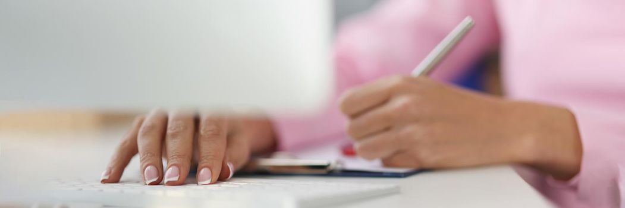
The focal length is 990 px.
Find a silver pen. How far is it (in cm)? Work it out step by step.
Pixel: (443, 48)
Endpoints: (415, 75), (473, 18)
Apparent size = sqrt((473 - 415)**2 + (75 - 18)**2) = 81 px
Actual size ~ 6.0 cm
Distance from the camera = focal length * actual size / apparent size = 990 * 6.0 / 81 = 73.3 cm
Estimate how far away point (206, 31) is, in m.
0.435
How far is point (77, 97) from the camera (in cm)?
42.5
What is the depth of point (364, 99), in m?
0.712
